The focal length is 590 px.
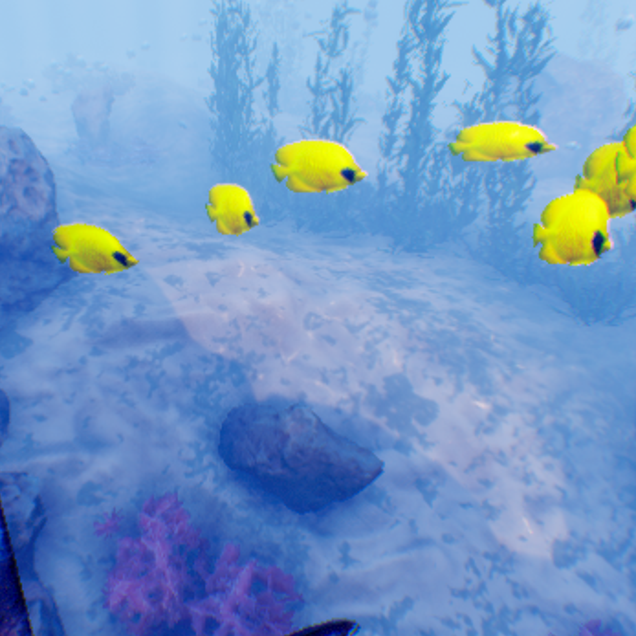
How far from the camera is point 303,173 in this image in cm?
503

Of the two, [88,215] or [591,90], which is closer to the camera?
[88,215]

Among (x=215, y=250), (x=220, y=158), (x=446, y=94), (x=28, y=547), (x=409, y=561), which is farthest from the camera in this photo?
(x=446, y=94)

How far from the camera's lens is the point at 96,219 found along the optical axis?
46.4 ft

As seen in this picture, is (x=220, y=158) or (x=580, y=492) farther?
(x=220, y=158)

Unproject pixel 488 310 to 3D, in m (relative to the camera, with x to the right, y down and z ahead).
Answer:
(3.76, -0.21, 14.42)

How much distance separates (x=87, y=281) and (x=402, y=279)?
7.76 m

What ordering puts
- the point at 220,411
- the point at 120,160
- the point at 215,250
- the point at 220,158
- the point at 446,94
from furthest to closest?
1. the point at 446,94
2. the point at 120,160
3. the point at 220,158
4. the point at 215,250
5. the point at 220,411

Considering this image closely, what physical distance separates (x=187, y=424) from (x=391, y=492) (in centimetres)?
360

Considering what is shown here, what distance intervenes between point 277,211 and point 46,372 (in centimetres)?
1021

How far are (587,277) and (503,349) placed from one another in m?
3.92

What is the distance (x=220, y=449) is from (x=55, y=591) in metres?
3.36

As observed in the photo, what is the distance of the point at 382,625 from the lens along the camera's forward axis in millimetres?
8841

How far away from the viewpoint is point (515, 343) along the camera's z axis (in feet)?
43.7

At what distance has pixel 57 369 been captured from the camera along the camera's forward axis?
9.81m

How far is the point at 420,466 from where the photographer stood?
10.7m

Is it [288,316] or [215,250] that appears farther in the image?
[215,250]

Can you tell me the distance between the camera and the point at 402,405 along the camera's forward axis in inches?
454

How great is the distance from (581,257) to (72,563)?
754 centimetres

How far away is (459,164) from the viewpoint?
16.7 m

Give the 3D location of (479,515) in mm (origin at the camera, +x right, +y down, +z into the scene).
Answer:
(2510, 3206, 10371)

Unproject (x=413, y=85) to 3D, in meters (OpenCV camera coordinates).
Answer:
(2.30, -5.95, 15.37)

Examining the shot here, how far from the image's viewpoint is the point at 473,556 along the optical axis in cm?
992
